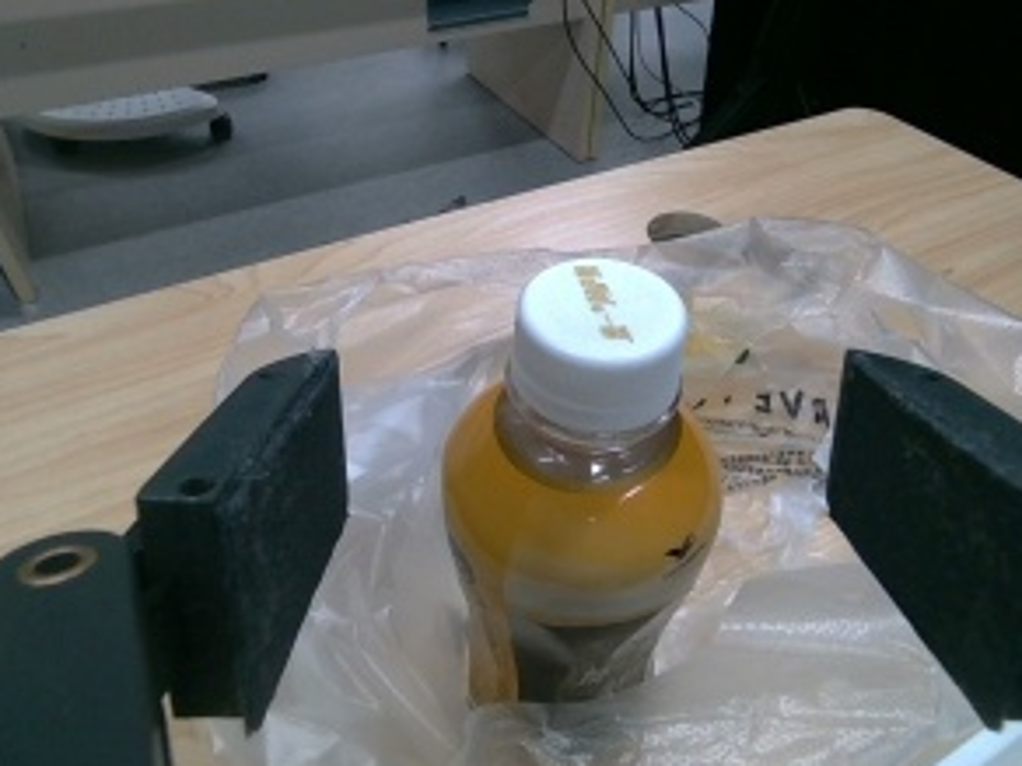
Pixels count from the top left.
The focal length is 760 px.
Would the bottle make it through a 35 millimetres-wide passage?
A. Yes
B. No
B. No
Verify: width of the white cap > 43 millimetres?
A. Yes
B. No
B. No
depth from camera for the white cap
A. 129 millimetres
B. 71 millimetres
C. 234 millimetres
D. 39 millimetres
A. 129 millimetres
